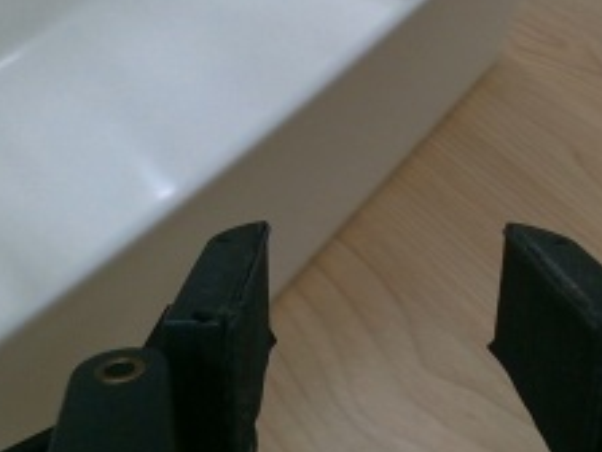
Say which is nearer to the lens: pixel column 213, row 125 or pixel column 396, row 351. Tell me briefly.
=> Pixel column 396, row 351, it seems.
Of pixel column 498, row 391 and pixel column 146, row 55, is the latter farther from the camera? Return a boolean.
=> True
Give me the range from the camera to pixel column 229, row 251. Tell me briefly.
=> 9.1 cm, roughly.
